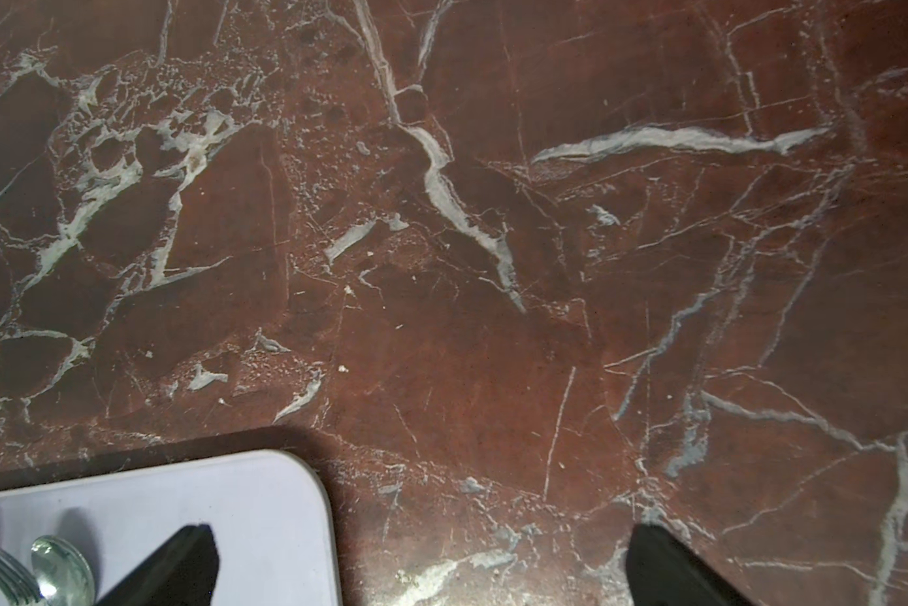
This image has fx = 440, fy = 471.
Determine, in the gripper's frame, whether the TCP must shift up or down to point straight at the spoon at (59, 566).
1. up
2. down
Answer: 2.
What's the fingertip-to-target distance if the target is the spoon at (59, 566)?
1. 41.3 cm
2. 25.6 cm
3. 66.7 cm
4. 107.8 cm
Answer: 2.
